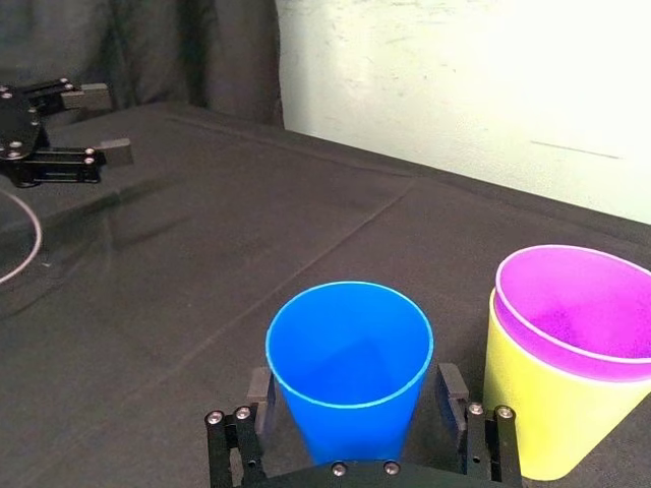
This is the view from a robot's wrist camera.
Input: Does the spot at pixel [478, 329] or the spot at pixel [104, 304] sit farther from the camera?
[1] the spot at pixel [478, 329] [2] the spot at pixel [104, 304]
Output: 2
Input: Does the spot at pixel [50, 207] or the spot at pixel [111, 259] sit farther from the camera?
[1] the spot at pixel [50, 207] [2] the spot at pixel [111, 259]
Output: 1
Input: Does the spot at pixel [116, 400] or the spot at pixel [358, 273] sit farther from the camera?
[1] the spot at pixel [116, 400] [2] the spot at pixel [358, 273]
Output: 2
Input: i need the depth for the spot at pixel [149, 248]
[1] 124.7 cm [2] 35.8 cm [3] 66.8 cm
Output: 2
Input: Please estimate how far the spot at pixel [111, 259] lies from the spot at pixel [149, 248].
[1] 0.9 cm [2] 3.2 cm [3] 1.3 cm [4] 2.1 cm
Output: 2
